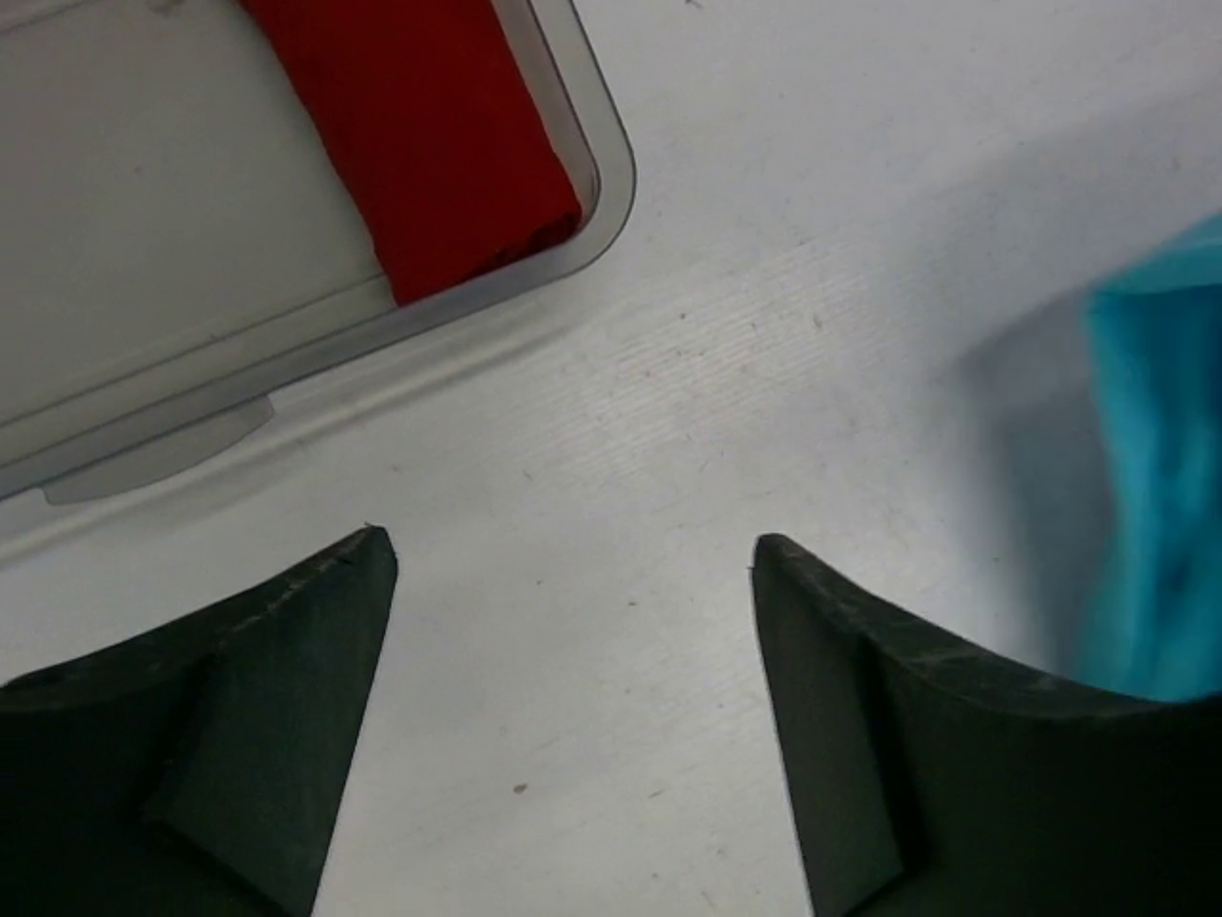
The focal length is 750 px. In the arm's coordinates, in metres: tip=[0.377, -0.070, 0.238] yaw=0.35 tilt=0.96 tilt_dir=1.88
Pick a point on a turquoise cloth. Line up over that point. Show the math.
Turquoise cloth: at (1152, 644)
Spot straight below the gripper: (563, 533)
Offset right in the picture ≈ 0.279 m
Offset up in the picture ≈ -0.052 m
Picture right, in the arm's axes = (cos(yaw), sin(yaw)) = (cos(0.35), sin(0.35)) = (0.939, 0.343)
Picture up, in the arm's axes = (-sin(yaw), cos(yaw)) = (-0.343, 0.939)
Move = offset right × picture right + offset up × picture up = 0.279 × (0.939, 0.343) + (-0.052) × (-0.343, 0.939) = (0.280, 0.047) m
New position = tip + move = (0.377, -0.070) + (0.280, 0.047) = (0.657, -0.023) m
Distance to move = √(0.280² + 0.047²) = 0.284 m
Lined up already (within 0.02 m)? 0.284 ≥ 0.02, so no
